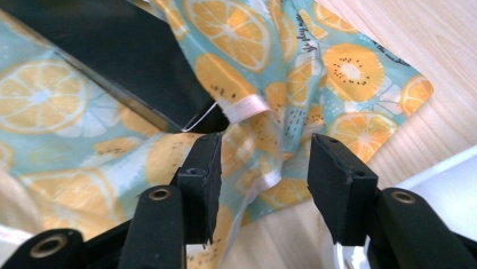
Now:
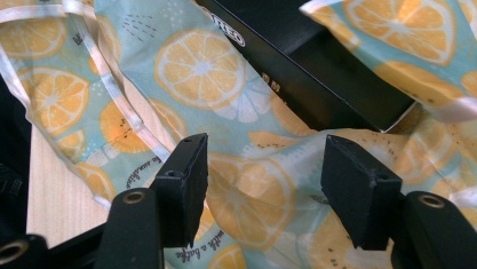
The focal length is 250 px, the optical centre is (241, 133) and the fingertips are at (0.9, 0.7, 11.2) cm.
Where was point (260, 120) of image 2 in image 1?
[108, 132]
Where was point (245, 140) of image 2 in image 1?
[88, 151]
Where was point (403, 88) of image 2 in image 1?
[214, 85]
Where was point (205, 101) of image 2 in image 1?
[44, 126]
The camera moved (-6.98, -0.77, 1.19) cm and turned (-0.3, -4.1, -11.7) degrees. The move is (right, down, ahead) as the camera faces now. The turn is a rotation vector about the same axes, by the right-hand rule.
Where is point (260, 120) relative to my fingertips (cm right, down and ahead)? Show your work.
In image 1: (108, 132)
Lens distortion: small
Corrected for the turn = (108, 132) rotated by (0.3, 4.1, 11.7) degrees = (133, 106)
Disparity in x = 133 - 260 = -127 px
Pixels from centre = 133 - 241 = -108 px
Depth = (focal length * move right - pixels from centre * move ahead) / disparity = (250 * (-6.98) - (-108) * 1.19) / (-127) = (-1745 - (-128.52)) / (-127) = -1616.48 / (-127) = 12.7 cm
Right of the camera = (x - centre x) * depth / focal length = (260 - 241) * 12.7 / 250 = 1.0 cm
Down from the camera = (y - centre y) * depth / focal length = (120 - 133) * 12.7 / 250 = -0.7 cm
From the fingertips = (right, down, depth) - fingertips = (1.0, -0.7, 12.7) - (0.9, 0.7, 11.2) = (0.1, -1.4, 1.5) cm
If I closed now, would that point be between the fingertips? no
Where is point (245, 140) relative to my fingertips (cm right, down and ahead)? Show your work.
In image 1: (88, 151)
Lens distortion: small
Corrected for the turn = (88, 151) rotated by (0.3, 4.1, 11.7) degrees = (111, 121)
Disparity in x = 111 - 245 = -134 px
Pixels from centre = 111 - 241 = -130 px
Depth = (focal length * move right - pixels from centre * move ahead) / disparity = (250 * (-6.98) - (-130) * 1.19) / (-134) = (-1745 - (-154.7)) / (-134) = -1590.3 / (-134) = 11.9 cm
Right of the camera = (x - centre x) * depth / focal length = (245 - 241) * 11.9 / 250 = 0.2 cm
Down from the camera = (y - centre y) * depth / focal length = (140 - 133) * 11.9 / 250 = 0.3 cm
From the fingertips = (right, down, depth) - fingertips = (0.2, 0.3, 11.9) - (0.9, 0.7, 11.2) = (-0.7, -0.4, 0.7) cm
If I closed now, would that point be between the fingertips? maybe
